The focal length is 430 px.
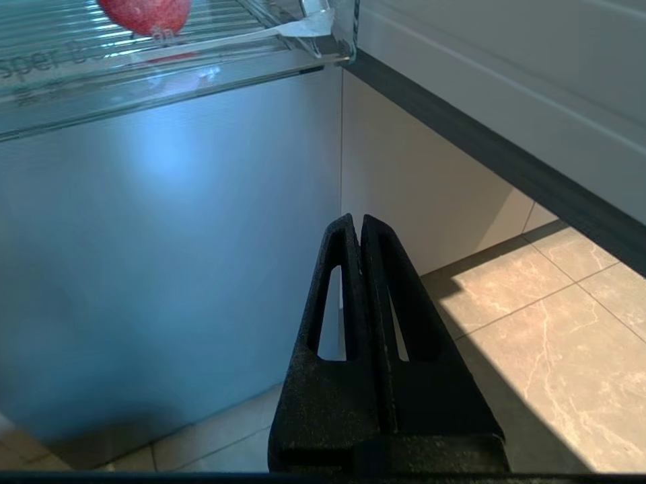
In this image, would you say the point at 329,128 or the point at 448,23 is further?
the point at 329,128

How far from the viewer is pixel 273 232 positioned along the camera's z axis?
2.308 ft

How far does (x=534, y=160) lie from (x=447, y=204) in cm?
76.7

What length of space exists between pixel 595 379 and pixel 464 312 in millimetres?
347

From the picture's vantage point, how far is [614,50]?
0.20m

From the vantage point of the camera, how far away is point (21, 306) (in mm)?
577

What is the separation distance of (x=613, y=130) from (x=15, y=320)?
697mm

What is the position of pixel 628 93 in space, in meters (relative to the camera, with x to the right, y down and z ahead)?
(0.142, -0.069, 0.201)

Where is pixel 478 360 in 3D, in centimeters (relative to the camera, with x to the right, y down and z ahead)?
(39.3, 30.4, 110.7)

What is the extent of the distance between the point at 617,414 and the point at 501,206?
1.827ft

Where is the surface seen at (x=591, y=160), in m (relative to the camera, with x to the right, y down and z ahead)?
(0.142, -0.043, 0.230)

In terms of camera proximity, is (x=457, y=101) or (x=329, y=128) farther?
(x=329, y=128)

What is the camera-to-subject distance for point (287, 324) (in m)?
0.89

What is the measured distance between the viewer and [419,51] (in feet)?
1.04

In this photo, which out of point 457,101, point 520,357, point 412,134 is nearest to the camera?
point 457,101

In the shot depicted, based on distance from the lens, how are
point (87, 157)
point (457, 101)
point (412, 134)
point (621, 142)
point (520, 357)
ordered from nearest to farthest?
point (621, 142)
point (457, 101)
point (87, 157)
point (412, 134)
point (520, 357)

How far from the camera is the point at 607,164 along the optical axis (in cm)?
22.3

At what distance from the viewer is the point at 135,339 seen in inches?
28.21

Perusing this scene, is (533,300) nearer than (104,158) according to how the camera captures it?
No

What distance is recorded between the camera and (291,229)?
28.31 inches

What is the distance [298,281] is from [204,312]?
177 mm

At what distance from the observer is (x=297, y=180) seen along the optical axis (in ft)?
2.16

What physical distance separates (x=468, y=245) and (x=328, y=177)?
25.11 inches
